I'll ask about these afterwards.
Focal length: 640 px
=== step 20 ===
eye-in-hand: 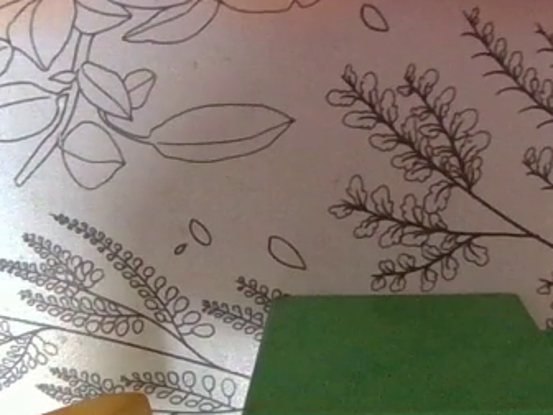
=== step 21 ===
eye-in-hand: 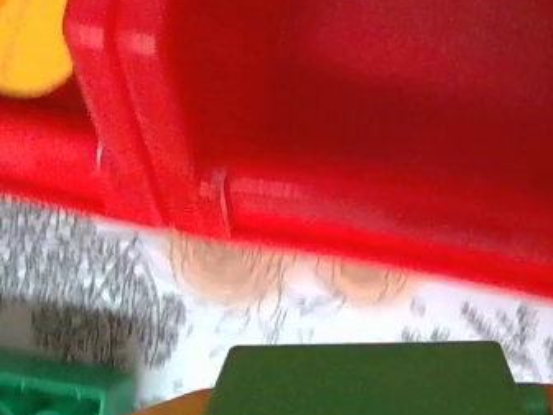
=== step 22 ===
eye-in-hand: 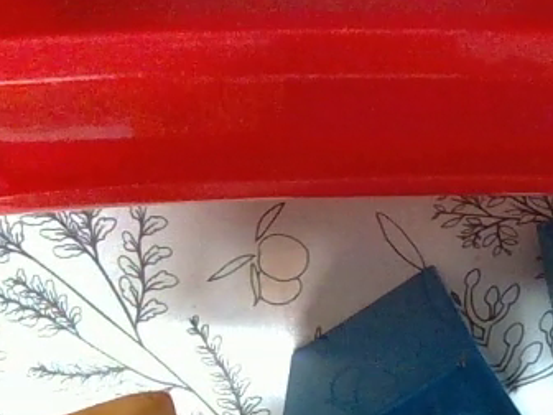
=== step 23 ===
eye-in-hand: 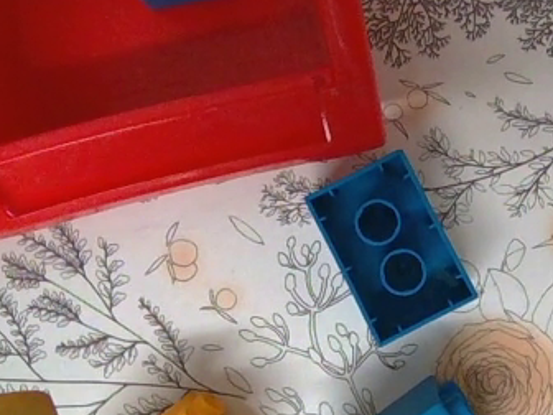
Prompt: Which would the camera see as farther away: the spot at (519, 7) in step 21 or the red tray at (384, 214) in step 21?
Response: The spot at (519, 7) in step 21 is the farther one.

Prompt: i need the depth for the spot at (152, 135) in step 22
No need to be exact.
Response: 0.08 m.

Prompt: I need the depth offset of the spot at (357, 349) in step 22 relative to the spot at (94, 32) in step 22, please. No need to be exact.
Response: The gap is 0.04 m.

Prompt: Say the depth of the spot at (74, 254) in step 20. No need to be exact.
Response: I'd say 0.10 m.

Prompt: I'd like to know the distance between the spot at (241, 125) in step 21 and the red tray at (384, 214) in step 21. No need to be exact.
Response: 0.05 m or so.

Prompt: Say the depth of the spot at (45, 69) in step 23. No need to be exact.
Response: Estimated at 0.22 m.

